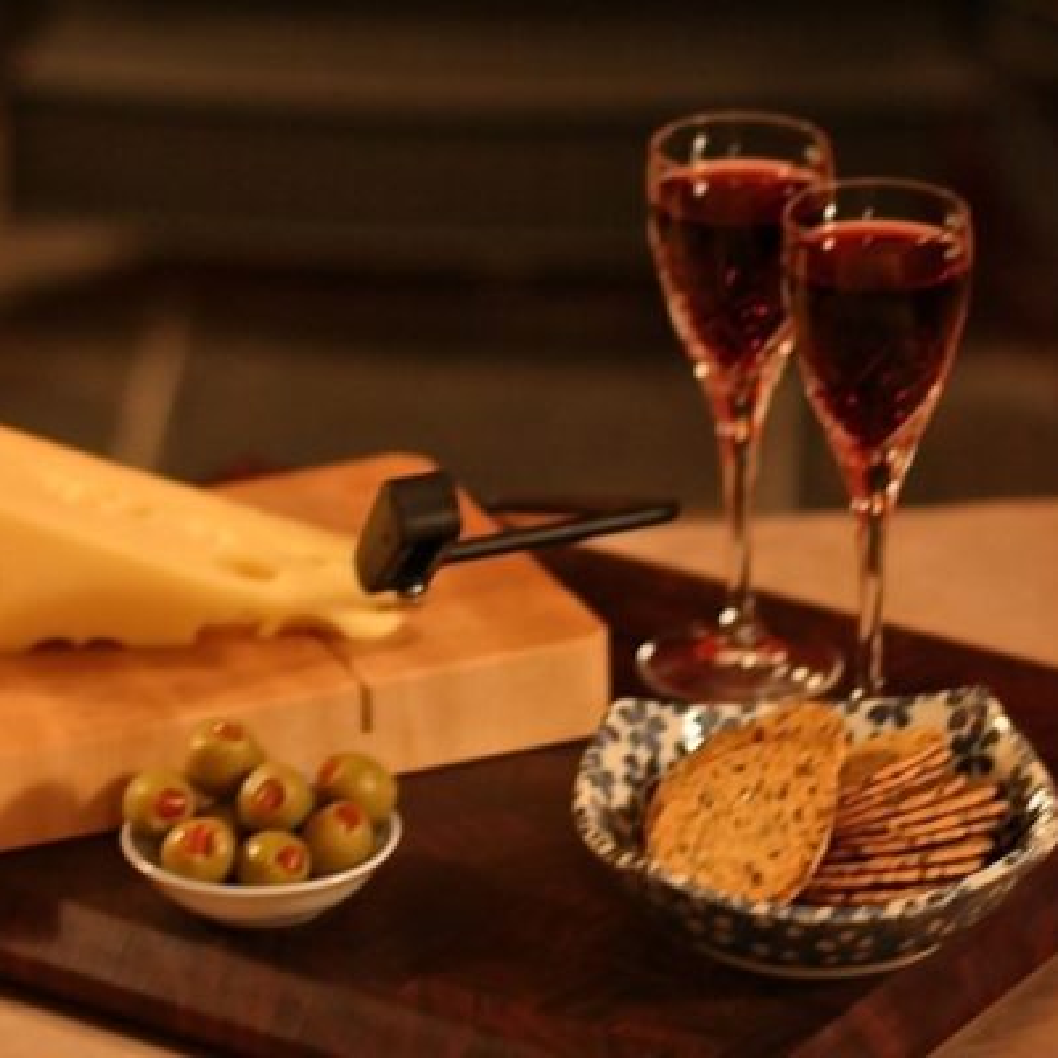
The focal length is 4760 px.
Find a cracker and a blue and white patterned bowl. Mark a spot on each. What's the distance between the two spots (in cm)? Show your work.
Cracker: at (752, 808), depth ~ 129.2 cm
Blue and white patterned bowl: at (815, 927), depth ~ 125.1 cm
Offset across the image ~ 3.2 cm
Depth offset = 129.2 - 125.1 = 4.1 cm
Total distance = sqrt(offset across the image**2 + depth offset**2) = sqrt(3.2**2 + 4.1**2) = 5.2 cm
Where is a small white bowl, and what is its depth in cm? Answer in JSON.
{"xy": [257, 897], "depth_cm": 128.4}
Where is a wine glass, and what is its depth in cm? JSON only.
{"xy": [733, 366], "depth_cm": 145.8}
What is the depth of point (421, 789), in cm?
138.4
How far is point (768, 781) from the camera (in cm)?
130.1
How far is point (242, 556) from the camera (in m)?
1.429
